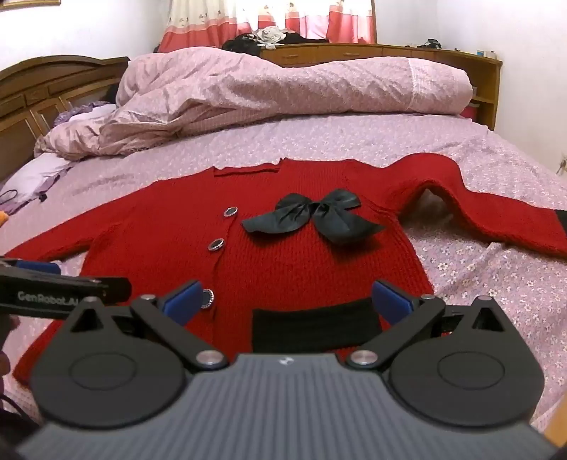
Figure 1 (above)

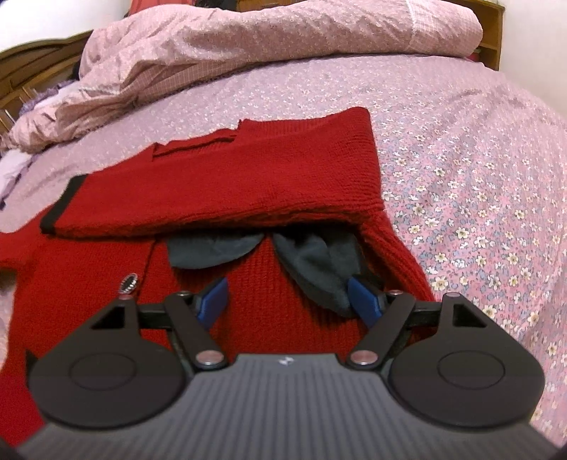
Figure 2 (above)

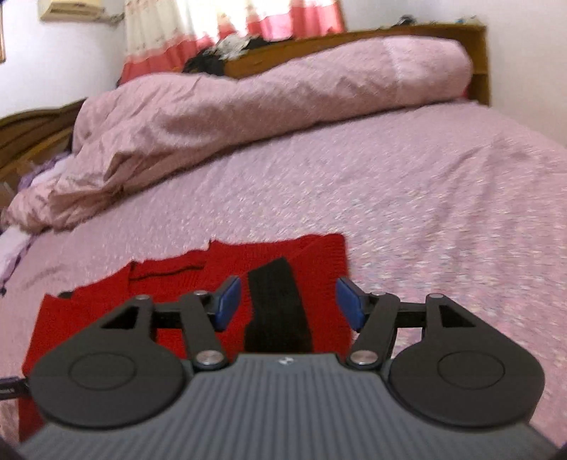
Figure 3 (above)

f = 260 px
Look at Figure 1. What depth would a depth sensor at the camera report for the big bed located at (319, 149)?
55.5 centimeters
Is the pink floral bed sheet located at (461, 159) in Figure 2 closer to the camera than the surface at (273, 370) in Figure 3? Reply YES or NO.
NO
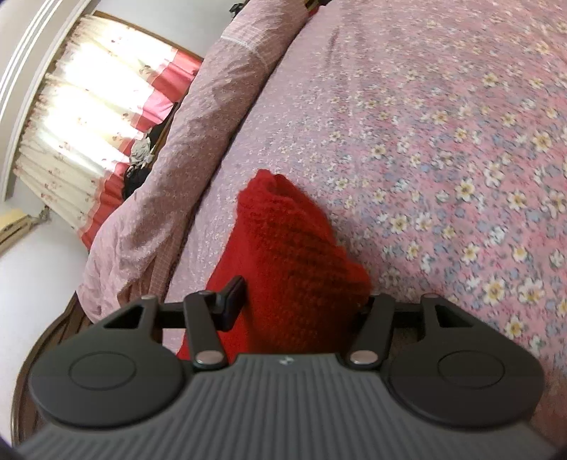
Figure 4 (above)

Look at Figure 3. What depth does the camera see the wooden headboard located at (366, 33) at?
175.6 centimeters
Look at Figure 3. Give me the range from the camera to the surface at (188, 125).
56.3 centimeters
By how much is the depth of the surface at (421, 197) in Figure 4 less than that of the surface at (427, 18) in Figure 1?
173.0 centimeters
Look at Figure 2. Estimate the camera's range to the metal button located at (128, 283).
17.1 centimeters
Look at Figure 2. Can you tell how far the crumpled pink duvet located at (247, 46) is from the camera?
53.3 centimeters
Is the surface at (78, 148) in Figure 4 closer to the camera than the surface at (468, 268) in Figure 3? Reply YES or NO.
NO
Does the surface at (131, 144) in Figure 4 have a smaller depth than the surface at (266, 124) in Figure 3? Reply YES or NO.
NO
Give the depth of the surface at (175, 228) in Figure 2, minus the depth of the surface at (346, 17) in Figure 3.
-178.4 centimeters
